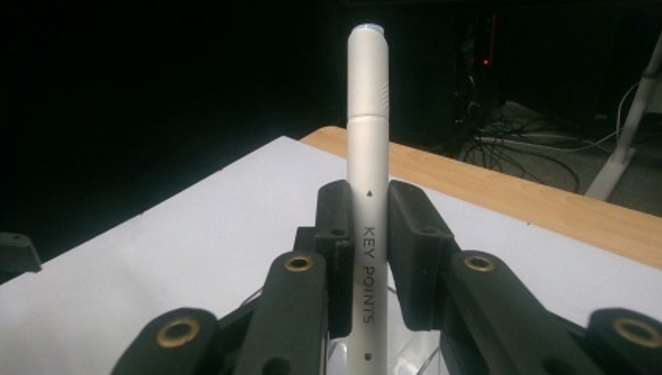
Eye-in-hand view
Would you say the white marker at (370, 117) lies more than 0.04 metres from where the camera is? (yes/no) Yes.
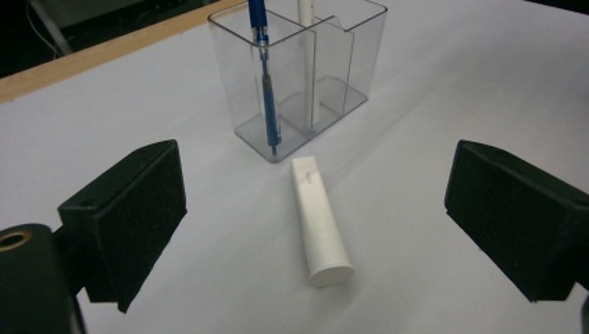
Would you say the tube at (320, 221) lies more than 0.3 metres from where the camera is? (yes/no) No.
